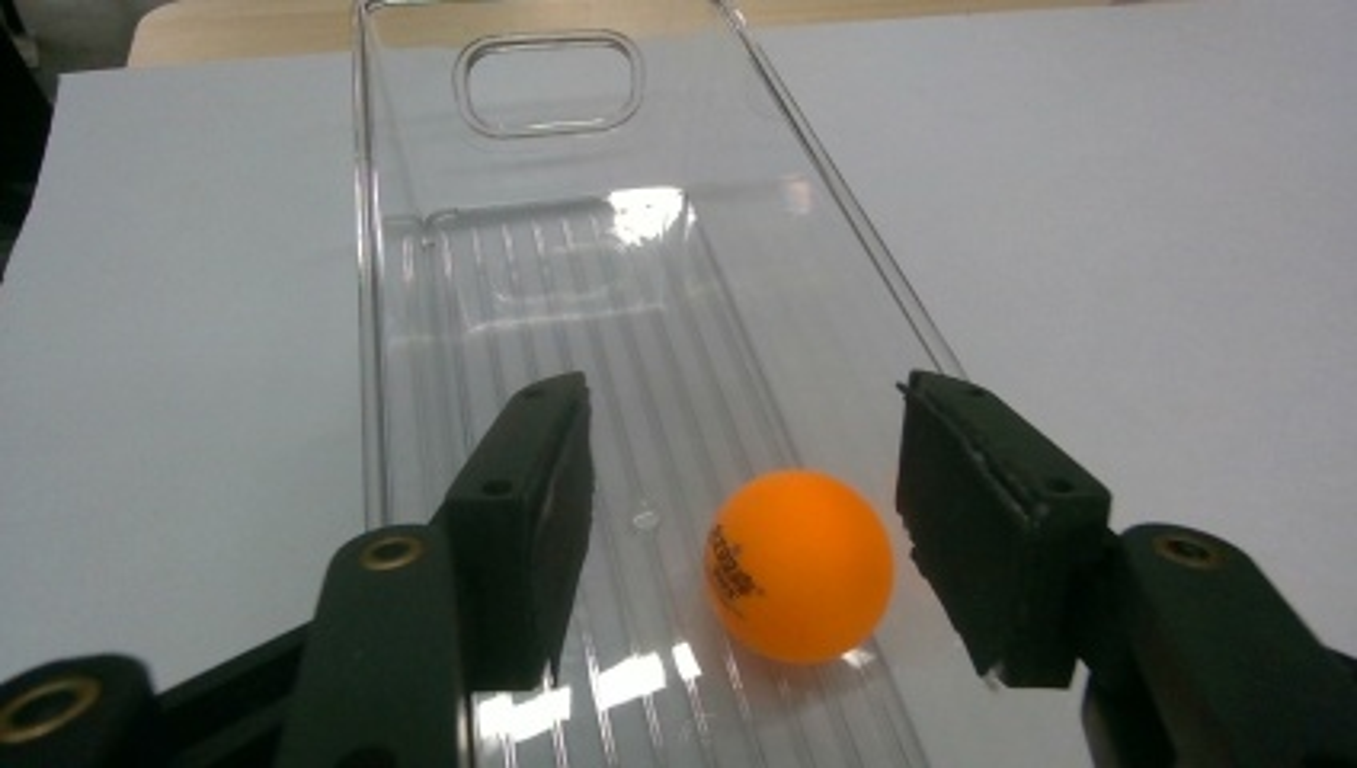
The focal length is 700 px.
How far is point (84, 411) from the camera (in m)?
0.186
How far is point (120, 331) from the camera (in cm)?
20.2
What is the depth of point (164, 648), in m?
0.155
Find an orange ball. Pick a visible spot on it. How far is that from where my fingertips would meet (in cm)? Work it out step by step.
Where the fingertips would meet: pixel (738, 430), depth ≈ 11.4 cm
Orange ball: pixel (798, 568), depth ≈ 13.9 cm
Forward = object depth - fingertip depth = 13.9 - 11.4 = 2.5 cm
Right of the fingertips ≈ 1.4 cm
Down from the fingertips ≈ 2.9 cm
Total distance = sqrt(forward^2 + right^2 + down^2) = sqrt(2.5^2 + 1.4^2 + 2.9^2) = 4.1 cm
